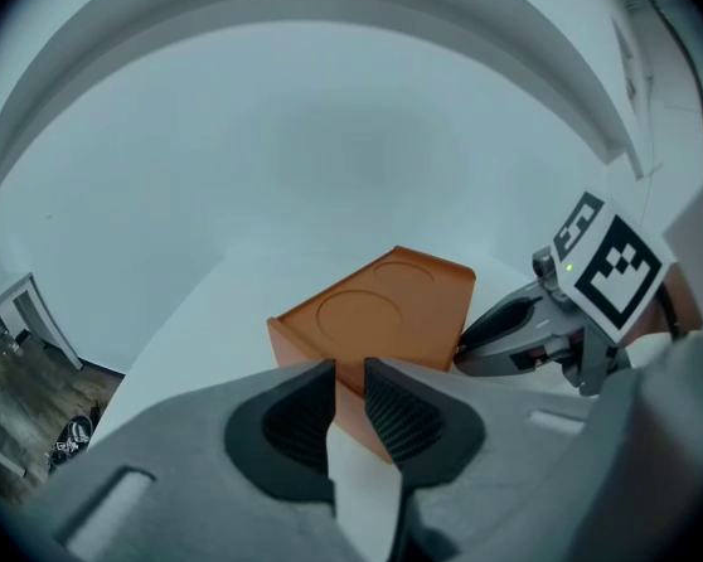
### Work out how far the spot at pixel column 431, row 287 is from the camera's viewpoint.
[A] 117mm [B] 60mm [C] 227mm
C

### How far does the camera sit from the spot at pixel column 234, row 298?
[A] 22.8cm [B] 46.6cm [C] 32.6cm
C

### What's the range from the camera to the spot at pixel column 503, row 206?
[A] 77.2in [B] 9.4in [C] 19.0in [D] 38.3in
C

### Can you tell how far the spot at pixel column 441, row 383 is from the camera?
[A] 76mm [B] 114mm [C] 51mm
A

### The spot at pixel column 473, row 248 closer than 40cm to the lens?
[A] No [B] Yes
A

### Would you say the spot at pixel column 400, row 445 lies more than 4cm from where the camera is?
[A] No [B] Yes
B

